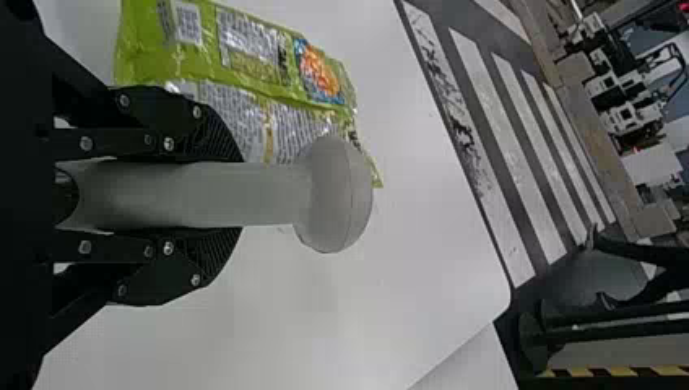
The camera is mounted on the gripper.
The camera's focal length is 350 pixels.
Q: From where this photo was taken, how far away is the green bag at x=244, y=56?
A: 0.29 metres.
Q: From where this photo was taken, how far away is the surface at x=517, y=280?
A: 2.28 metres.
Q: From where this photo was taken, how far away is the surface at x=639, y=290?
A: 4.50 metres.
Q: From where this photo was taken, how far away is the surface at x=589, y=316?
A: 2.17 metres.
Q: From where this photo was taken, how far away is the surface at x=460, y=96?
A: 2.80 metres.
Q: From where this photo was taken, how far away is the surface at x=564, y=18?
A: 8.48 metres.
Q: is the surface at x=478, y=98 further away than 2 metres from cam
Write 1 for yes and 0 for no.
A: 1
